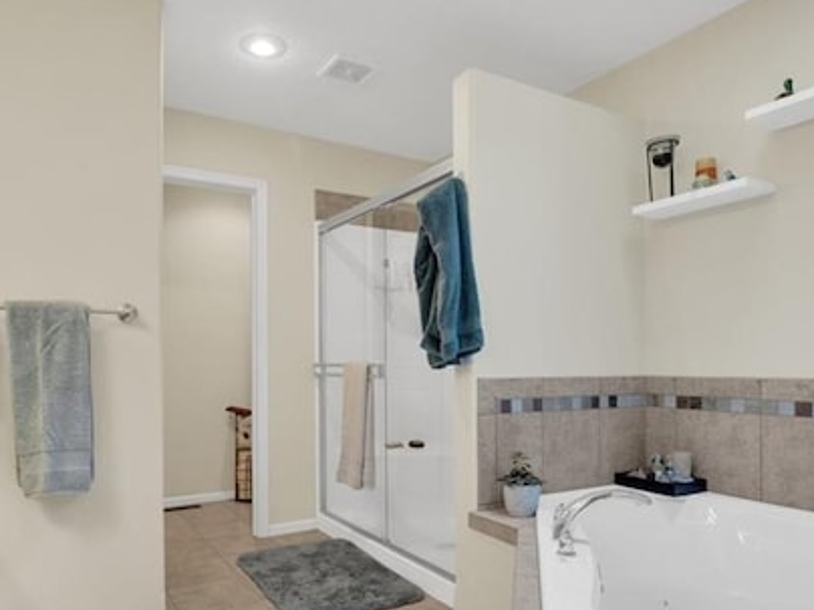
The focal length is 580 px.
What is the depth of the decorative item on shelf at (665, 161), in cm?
245.9
